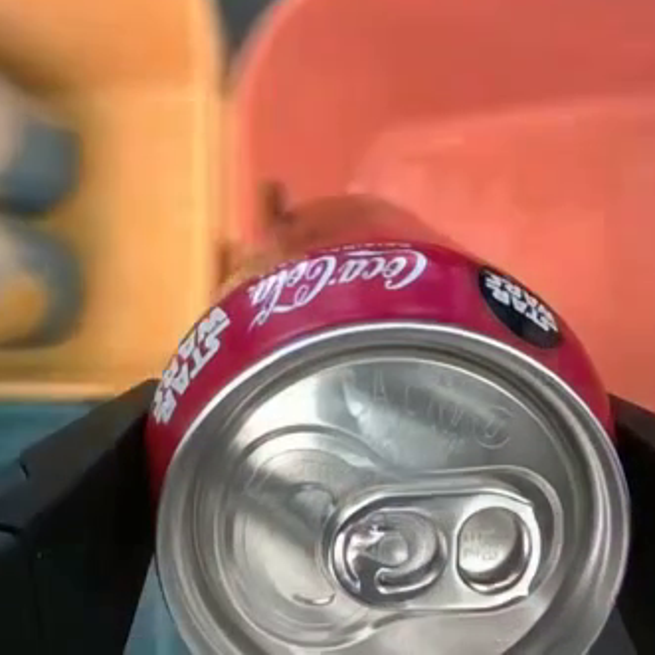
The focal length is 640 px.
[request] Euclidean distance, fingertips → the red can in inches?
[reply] 1.1 in.
